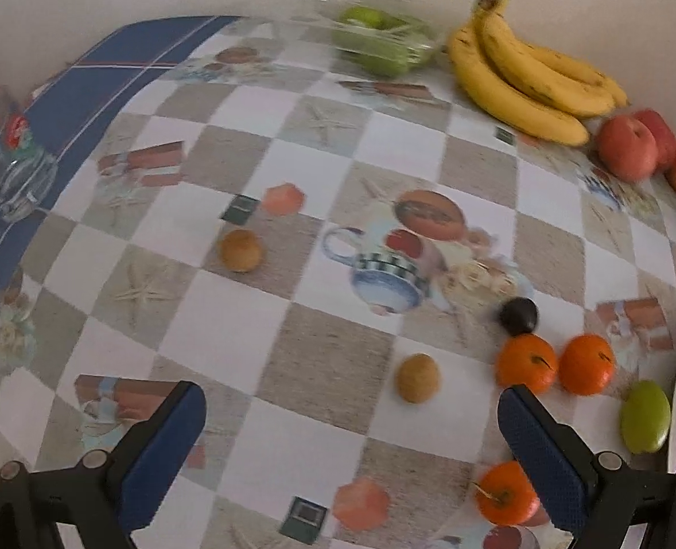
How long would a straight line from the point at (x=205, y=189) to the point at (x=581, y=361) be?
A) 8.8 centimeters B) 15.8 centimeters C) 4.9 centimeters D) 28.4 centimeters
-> D) 28.4 centimeters
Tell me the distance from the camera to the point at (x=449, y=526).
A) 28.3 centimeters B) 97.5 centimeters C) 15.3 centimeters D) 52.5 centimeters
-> C) 15.3 centimeters
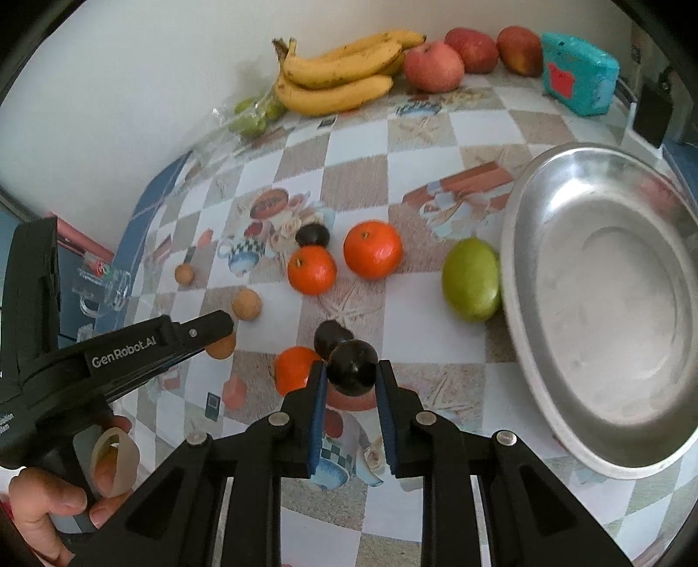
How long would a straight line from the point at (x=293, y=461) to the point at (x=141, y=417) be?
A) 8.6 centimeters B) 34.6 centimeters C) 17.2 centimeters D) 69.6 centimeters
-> B) 34.6 centimeters
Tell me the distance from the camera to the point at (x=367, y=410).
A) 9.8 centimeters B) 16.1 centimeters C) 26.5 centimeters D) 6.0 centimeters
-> B) 16.1 centimeters
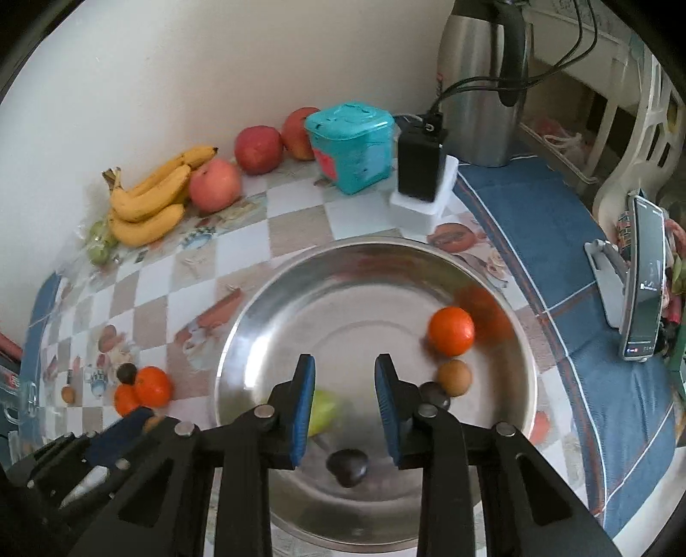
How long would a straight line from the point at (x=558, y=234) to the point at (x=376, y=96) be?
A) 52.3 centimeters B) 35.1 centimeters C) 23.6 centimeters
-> B) 35.1 centimeters
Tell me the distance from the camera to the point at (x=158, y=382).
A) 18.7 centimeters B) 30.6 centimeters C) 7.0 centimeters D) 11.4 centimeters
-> A) 18.7 centimeters
